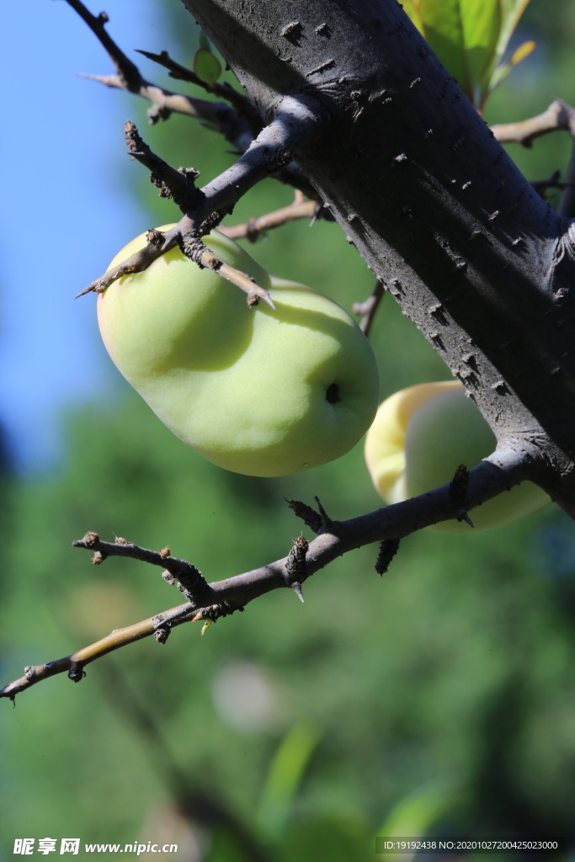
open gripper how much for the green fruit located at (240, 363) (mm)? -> 46 millimeters
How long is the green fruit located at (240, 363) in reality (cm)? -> 7.1 centimeters
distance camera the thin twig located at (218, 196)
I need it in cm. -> 22.6 centimeters
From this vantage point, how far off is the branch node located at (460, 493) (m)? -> 0.266 meters
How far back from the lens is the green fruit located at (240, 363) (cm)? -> 28.1 centimeters
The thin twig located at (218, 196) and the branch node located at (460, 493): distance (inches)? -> 3.5 inches
